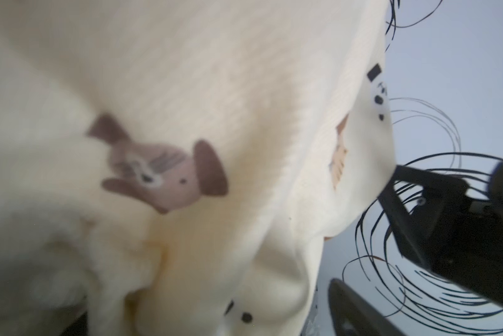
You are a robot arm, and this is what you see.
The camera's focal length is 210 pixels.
<question>Using the camera on my hand, how far up or down is the fabric at pixel (190, 131) from where I point in inches? Answer in JSON. Count up as positive.</question>
<answer>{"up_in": 2.7}</answer>
<question>lateral offset of the fabric at pixel (190, 131) from the gripper fingers in inches? Answer in JSON. Positive means right.</question>
<answer>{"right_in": -0.4}</answer>
